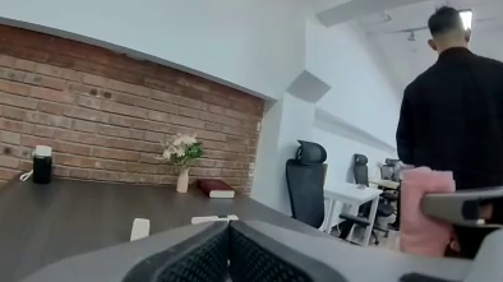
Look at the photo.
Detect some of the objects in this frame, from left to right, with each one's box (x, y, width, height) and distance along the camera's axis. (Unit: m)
1. dark red book: [197, 179, 38, 20], 1.031 m
2. black office chair: [286, 140, 83, 88], 1.291 m
3. white desk: [324, 182, 58, 63], 1.504 m
4. black office chair: [379, 158, 21, 23], 3.088 m

